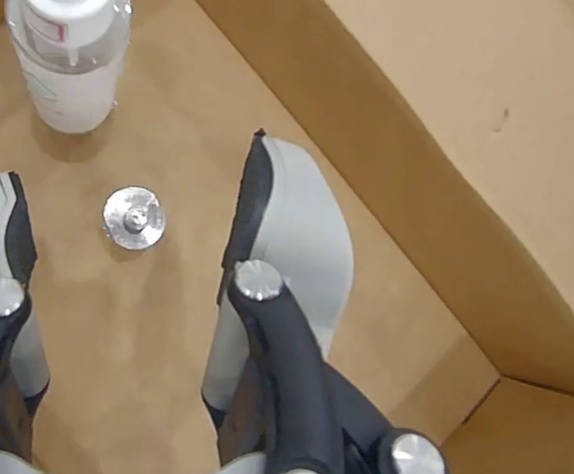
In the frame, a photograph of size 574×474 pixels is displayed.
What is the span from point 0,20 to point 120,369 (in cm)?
17.9

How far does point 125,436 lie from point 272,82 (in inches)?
7.34

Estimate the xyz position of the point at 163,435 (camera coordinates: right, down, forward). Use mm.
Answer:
(-58, 93, 229)

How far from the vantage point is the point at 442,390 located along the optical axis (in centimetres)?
28.4

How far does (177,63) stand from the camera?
233 mm

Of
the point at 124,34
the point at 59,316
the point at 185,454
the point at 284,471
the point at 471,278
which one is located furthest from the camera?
the point at 471,278

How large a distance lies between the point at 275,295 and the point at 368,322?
0.609 ft

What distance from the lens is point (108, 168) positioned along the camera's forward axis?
0.721 ft

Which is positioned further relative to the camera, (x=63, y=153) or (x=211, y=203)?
(x=211, y=203)

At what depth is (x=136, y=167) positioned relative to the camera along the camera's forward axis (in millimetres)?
225

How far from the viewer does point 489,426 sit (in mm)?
277

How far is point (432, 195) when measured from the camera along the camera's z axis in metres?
0.234

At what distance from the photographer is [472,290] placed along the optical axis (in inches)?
10.38

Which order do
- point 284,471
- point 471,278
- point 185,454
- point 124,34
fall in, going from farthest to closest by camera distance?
point 471,278
point 185,454
point 124,34
point 284,471

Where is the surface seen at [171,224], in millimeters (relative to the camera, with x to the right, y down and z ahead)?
(-57, -5, 231)

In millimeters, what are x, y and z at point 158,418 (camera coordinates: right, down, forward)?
(-60, 86, 228)

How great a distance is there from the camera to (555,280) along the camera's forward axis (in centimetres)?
22.7

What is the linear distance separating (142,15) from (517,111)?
0.188m

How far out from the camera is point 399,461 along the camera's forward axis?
7.9cm

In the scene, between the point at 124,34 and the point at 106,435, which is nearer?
the point at 124,34

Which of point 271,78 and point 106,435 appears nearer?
point 106,435

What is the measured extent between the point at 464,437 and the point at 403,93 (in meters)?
0.179

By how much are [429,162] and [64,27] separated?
0.523 ft
